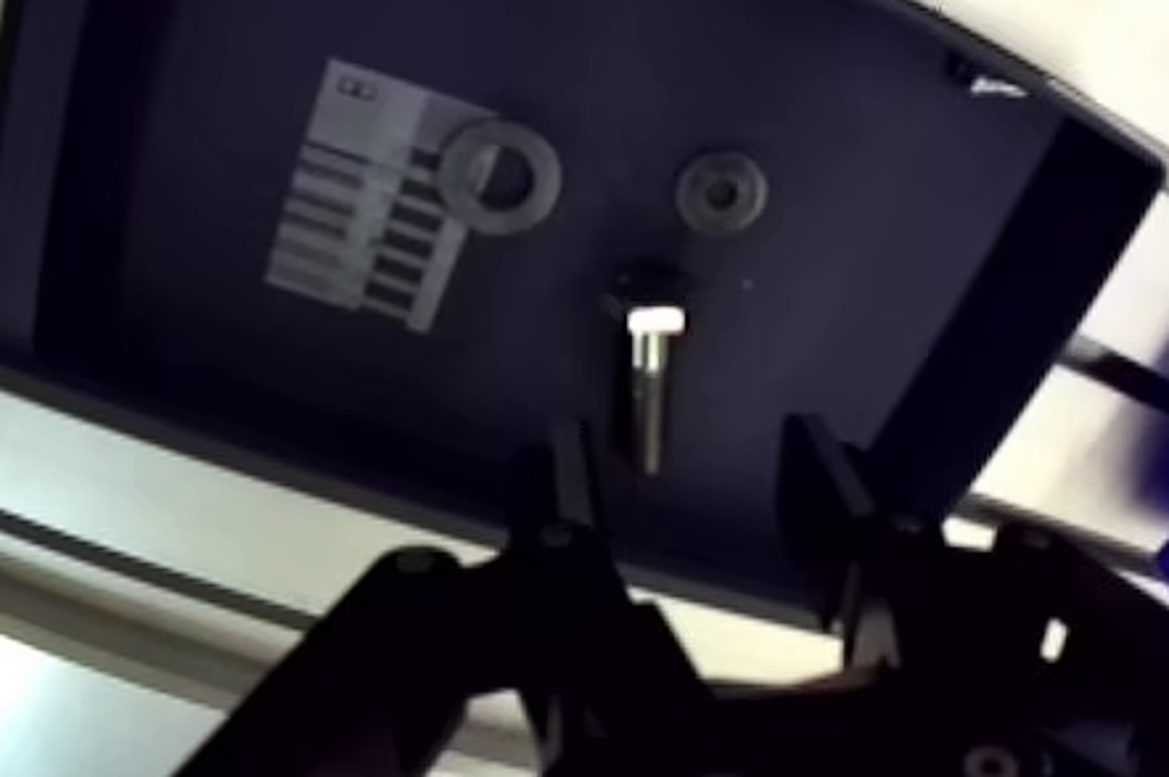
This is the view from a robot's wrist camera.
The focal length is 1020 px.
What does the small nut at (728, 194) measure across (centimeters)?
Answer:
1.8cm or so.
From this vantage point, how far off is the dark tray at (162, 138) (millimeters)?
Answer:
Roughly 190mm.
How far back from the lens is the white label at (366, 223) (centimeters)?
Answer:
Its depth is about 19.9cm.
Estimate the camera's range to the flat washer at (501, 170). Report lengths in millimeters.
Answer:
Estimated at 192mm.
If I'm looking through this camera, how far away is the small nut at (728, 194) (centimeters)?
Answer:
It's 19.5cm away.
